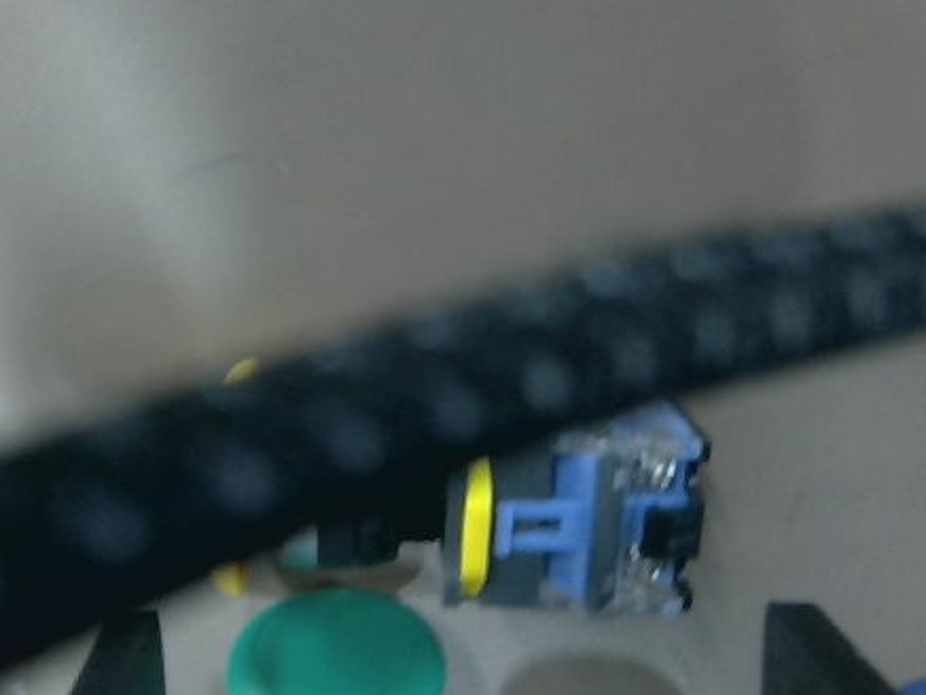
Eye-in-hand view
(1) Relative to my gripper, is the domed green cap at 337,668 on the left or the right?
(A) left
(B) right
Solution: A
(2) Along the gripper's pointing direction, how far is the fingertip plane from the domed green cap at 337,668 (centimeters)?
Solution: 2.2 cm.
